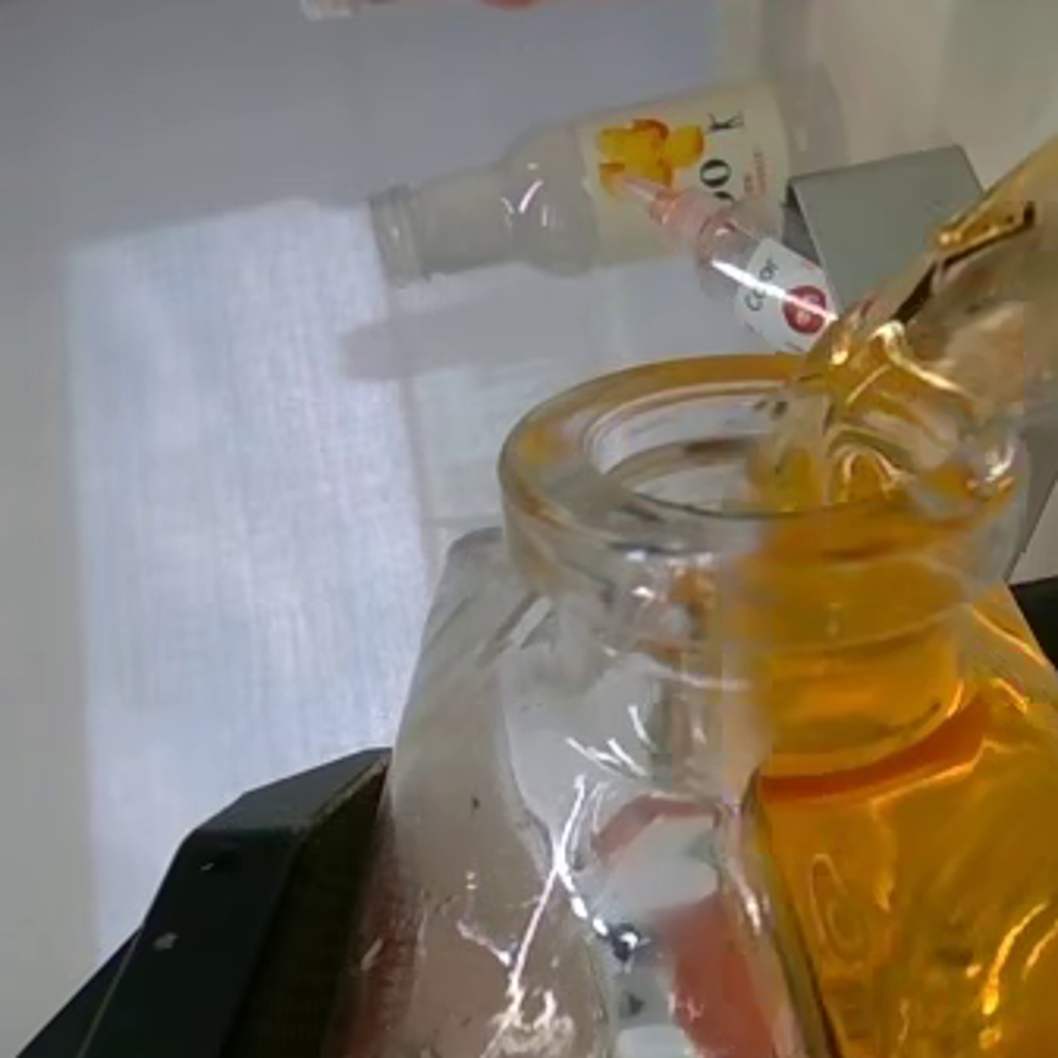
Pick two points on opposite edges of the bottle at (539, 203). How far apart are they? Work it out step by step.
True span ≈ 19.2 cm
Opposite edges: (379, 240), (835, 136)
Span in pixels = √((835 - 379)² + (240 - 136)²) = 468 px
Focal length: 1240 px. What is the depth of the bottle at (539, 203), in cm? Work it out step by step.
Distance from the camera = focal length × true span / span in pixels = 1240 × 19.2 / 468 = 50.9 cm
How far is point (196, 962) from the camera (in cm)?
6.7
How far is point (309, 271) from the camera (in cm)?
71.5
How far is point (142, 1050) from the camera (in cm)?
6.2
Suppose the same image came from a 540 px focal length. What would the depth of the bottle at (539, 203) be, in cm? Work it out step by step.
Distance from the camera = focal length × true span / span in pixels = 540 × 19.2 / 468 = 22.2 cm
